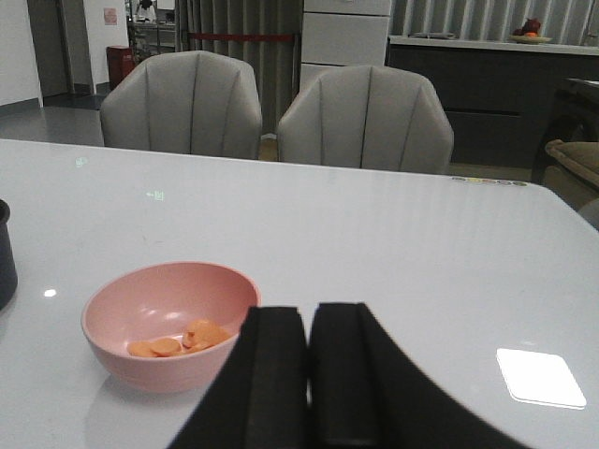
How far is the surface at x=17, y=166 from where the picture was taken? Round it. Approximately 0.83 metres.
Depth estimate for the surface at x=118, y=188, please. Round it. Approximately 0.75 metres.
At what distance from the camera does the surface at x=452, y=278 appear? Round it. Approximately 0.54 metres.
please estimate depth for the surface at x=305, y=412
Round it. Approximately 0.08 metres.
